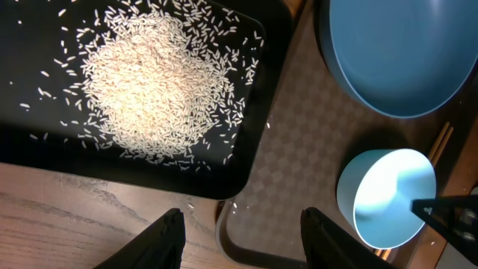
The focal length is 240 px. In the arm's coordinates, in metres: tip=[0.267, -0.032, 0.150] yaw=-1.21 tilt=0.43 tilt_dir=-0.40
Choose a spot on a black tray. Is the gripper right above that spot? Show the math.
Black tray: pixel (48, 155)
Where the gripper would land: (192, 146)
Gap right in the picture ≈ -0.122 m
Gap up in the picture ≈ -0.001 m
Picture right, in the arm's axes = (cos(yaw), sin(yaw)) = (cos(-1.21), sin(-1.21)) = (0.353, -0.936)
Picture up, in the arm's axes = (-sin(yaw), cos(yaw)) = (0.936, 0.353)
Move = gap right * picture right + gap up * picture up = -0.122 * (0.353, -0.936) + (-0.001) * (0.936, 0.353) = (-0.044, 0.114) m
New position = tip + move = (0.267, -0.032) + (-0.044, 0.114) = (0.223, 0.082) m
Length of the move = sqrt((-0.044)^2 + 0.114^2) = 0.122 m
Lined up (within 0.02 m)? 0.122 >= 0.02, so no
